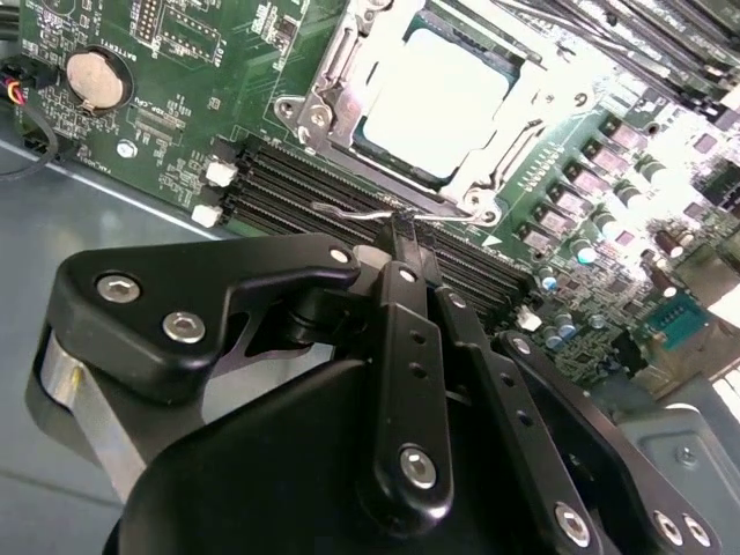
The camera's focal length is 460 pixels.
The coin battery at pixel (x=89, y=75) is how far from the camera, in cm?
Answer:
16.5 cm
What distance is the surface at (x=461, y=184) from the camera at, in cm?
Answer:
18.2 cm
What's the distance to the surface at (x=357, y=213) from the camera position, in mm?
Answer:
196 mm
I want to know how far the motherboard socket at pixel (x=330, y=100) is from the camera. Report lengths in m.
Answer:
0.167 m
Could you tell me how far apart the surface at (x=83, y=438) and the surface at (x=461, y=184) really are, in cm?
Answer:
14.9 cm
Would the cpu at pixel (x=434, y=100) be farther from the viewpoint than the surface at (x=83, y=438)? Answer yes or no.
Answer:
yes
